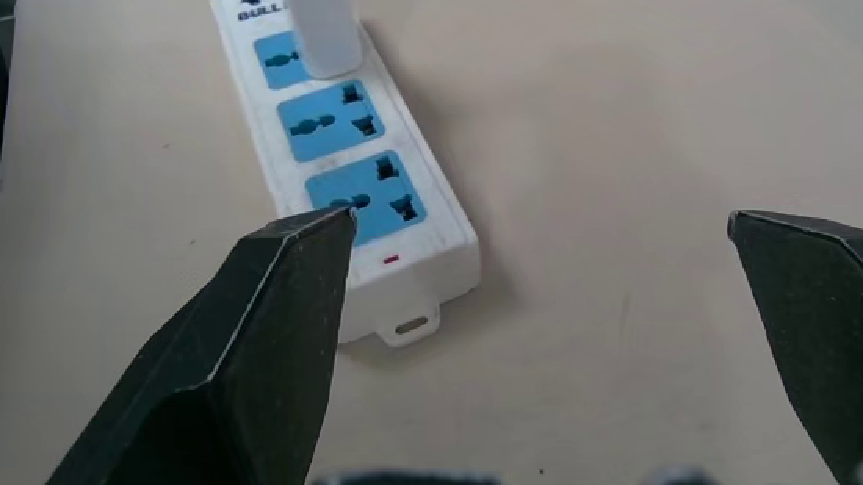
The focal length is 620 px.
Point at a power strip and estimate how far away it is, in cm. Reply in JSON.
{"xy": [339, 143], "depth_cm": 21.9}
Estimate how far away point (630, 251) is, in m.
0.228
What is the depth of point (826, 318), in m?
0.078
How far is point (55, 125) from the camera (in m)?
0.257
